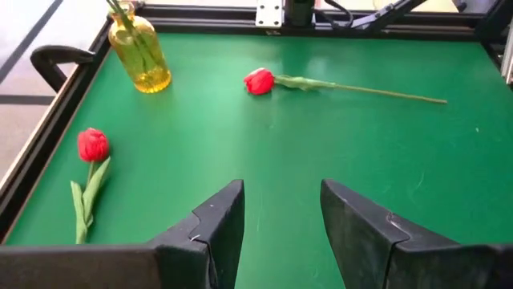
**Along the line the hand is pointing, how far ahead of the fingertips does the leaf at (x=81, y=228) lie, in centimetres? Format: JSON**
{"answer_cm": 15.4}

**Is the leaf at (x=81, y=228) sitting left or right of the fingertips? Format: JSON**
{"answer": "left"}

